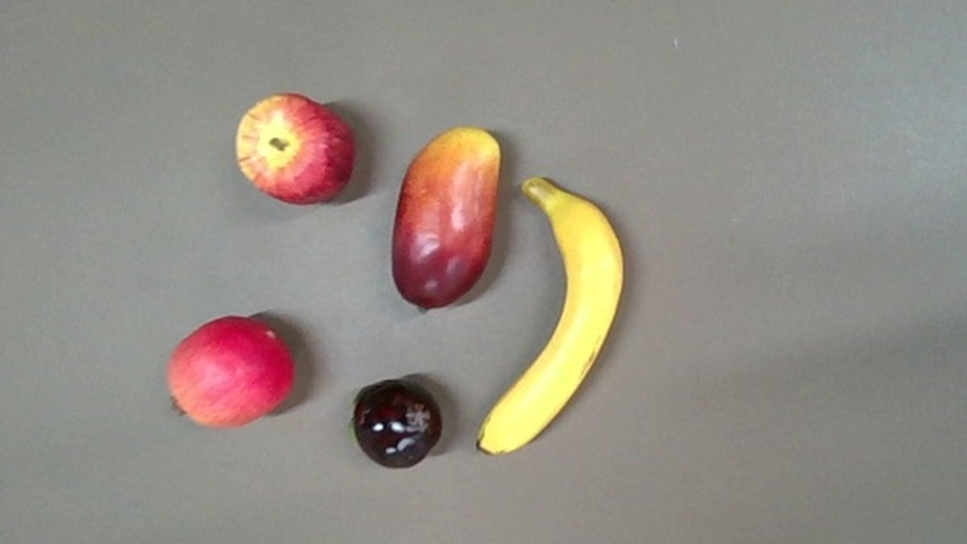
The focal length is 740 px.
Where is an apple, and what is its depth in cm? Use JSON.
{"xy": [293, 147], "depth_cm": 46.7}
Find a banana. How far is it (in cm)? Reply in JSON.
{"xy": [564, 323], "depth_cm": 48.7}
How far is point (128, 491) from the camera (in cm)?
57.4
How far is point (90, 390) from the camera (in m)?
0.57
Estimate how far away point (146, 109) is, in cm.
53.5
